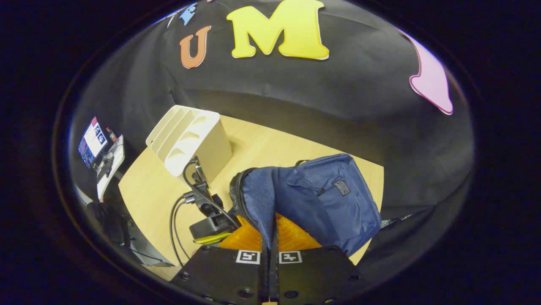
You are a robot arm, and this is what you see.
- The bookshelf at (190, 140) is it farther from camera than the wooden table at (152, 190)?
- No.
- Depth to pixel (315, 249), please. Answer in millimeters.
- 73 mm.
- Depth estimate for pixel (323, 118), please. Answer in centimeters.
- 42.1 cm.
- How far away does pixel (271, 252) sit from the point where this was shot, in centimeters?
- 7.9 cm.
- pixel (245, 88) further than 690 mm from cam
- No.
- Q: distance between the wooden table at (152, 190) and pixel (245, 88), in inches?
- 26.5 in.
